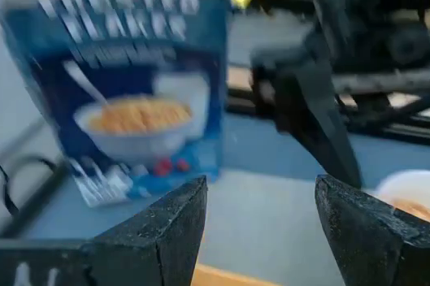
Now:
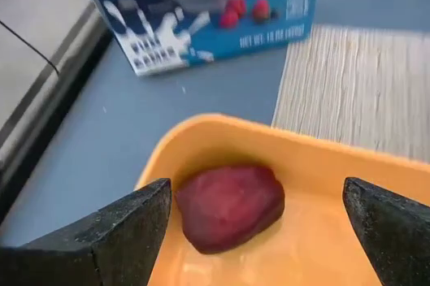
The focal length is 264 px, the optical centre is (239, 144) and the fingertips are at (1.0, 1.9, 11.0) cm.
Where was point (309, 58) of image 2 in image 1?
[218, 194]
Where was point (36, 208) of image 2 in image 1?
out of view
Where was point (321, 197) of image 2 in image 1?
out of view
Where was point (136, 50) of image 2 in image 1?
[90, 191]
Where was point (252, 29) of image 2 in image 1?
[177, 176]
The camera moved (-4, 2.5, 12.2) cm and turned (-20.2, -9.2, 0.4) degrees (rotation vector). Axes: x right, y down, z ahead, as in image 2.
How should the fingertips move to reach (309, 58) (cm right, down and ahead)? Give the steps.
In image 1: (218, 194)
Lens distortion: small
Without the rotation = (218, 194) rotated by (20.2, 9.2, -0.4) degrees = (261, 100)
Disparity in x = 261 - 309 = -48 px
Pixels from centre = 261 - 239 = 22 px
Depth = (focal length * move right - pixels from centre * move ahead) / disparity = (264 * (-4) - 22 * 12.2) / (-48) = (-1056 - 268.4) / (-48) = -1324.4 / (-48) = 27.6 cm
Right of the camera: about 7.4 cm
Down from the camera: about -9.2 cm
Offset = (right, down, depth) - fingertips = (7.4, -9.2, 27.6) - (1.0, 1.9, 11.0) = (6.4, -11.1, 16.6) cm
Between the fingers? no
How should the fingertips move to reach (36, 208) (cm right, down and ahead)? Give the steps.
In image 1: out of view, so can't triangulate
Depth by eye: about 24.0 cm
Right of the camera: about -18.7 cm
Down from the camera: about 5.9 cm
Offset = (right, down, depth) - fingertips = (-18.7, 5.9, 24.0) - (1.0, 1.9, 11.0) = (-19.7, 4.0, 13.0) cm
Between the fingers? no
